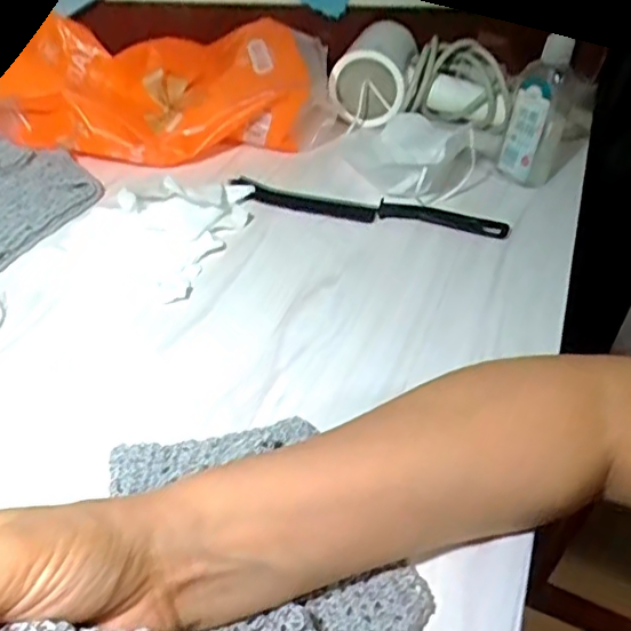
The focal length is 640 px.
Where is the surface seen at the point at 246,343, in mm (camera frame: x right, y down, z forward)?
(-43, 17, 396)

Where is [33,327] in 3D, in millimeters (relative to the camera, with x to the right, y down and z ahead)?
(-172, 7, 393)

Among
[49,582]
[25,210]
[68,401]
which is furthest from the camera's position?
[25,210]

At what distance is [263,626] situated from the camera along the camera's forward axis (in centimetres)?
25.0

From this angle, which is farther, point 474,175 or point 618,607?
point 618,607

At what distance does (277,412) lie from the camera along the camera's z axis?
356 millimetres

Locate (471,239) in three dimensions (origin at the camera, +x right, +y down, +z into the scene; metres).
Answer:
(0.126, -0.061, 0.520)

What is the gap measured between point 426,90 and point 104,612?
22.13 inches

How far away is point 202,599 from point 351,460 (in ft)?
0.252

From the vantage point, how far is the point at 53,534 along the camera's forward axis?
20.0 centimetres

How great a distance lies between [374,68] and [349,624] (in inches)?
20.46

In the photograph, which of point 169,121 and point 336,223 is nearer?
point 336,223

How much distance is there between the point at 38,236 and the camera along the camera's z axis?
46.3 centimetres

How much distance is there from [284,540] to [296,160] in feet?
1.386

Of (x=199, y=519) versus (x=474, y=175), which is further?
(x=474, y=175)

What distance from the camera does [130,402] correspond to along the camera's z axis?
0.361 metres

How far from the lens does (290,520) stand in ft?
0.813

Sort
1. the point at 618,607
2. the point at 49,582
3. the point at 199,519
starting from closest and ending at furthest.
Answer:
the point at 49,582
the point at 199,519
the point at 618,607

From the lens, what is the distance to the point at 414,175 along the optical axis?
50.5 cm

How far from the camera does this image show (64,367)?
1.231 ft

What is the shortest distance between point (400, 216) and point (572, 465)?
11.38 inches

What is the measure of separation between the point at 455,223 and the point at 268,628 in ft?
1.186

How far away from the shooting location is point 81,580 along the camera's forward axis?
0.657ft
